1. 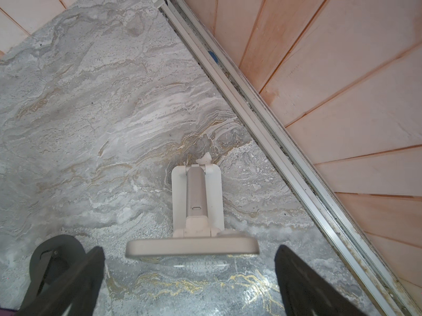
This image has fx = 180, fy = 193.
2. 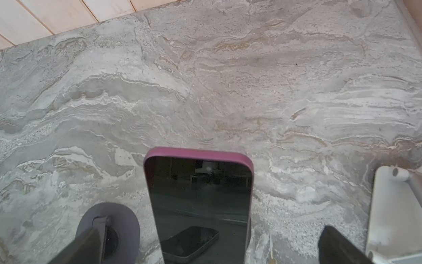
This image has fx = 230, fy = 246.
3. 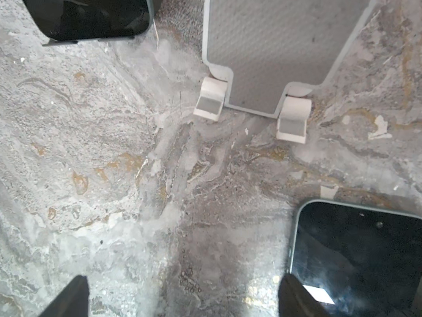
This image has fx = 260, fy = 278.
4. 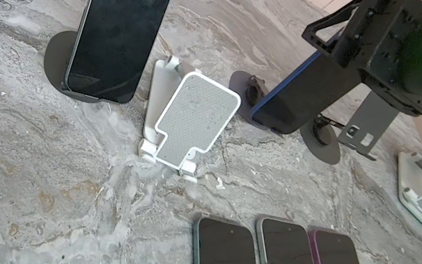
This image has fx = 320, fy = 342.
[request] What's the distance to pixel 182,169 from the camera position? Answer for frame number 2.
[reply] Maybe 14.3 cm.
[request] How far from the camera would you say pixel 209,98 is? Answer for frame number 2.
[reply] Approximately 31.2 cm.
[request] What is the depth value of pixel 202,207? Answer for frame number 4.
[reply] Roughly 36.3 cm from the viewpoint.
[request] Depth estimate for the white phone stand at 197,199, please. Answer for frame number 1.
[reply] The camera is 18.2 cm from the white phone stand at 197,199.
